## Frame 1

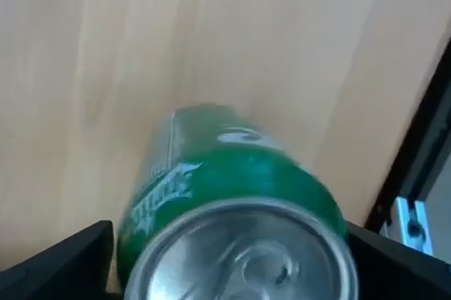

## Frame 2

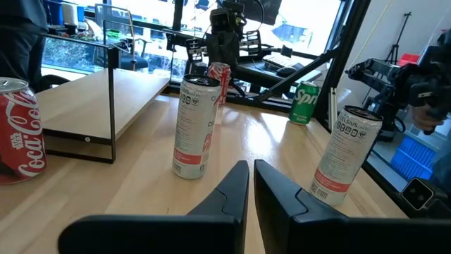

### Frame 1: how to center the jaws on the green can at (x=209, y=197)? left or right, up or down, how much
Getting the TCP in line with the green can at (x=209, y=197) takes 0.5 centimetres to the left and 2.7 centimetres up.

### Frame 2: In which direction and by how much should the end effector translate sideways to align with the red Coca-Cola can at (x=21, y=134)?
Seen from the wrist camera, the red Coca-Cola can at (x=21, y=134) is offset from the fingertips by 25.7 centimetres to the left.

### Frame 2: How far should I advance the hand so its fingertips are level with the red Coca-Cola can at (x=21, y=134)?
The red Coca-Cola can at (x=21, y=134) lies ahead of the gripper tips, along the gripper axis, by 15.3 centimetres.

